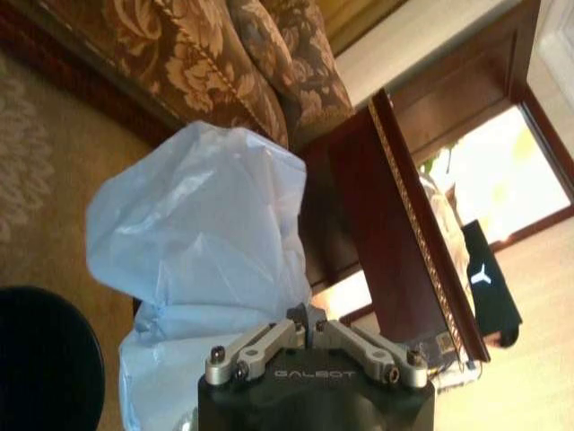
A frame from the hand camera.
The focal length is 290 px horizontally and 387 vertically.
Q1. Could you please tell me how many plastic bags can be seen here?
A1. One plastic bag

Q2. Find the depth of point x=111, y=29. In inches, please. No need to be exact.
A2. 26 inches.

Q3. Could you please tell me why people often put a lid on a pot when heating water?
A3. A lid keeps the heat in, so the water boils faster.

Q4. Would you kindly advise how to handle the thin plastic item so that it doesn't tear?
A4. Grip it gently and lift slowly

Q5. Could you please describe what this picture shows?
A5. A tilted view of a room shows a pale, translucent plastic bag in front of a gripper, with a floral-patterned sofa, a dark wooden desk, a bright window and a round black object nearby.

